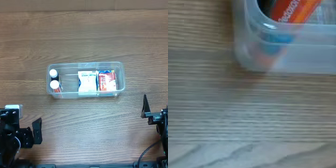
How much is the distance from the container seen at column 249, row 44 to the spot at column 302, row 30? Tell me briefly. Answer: roughly 5.0 centimetres
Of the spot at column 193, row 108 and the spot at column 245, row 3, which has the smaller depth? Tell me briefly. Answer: The spot at column 245, row 3.
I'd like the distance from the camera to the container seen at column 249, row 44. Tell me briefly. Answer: Around 28.3 centimetres.
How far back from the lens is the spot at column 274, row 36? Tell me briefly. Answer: About 25.2 centimetres.
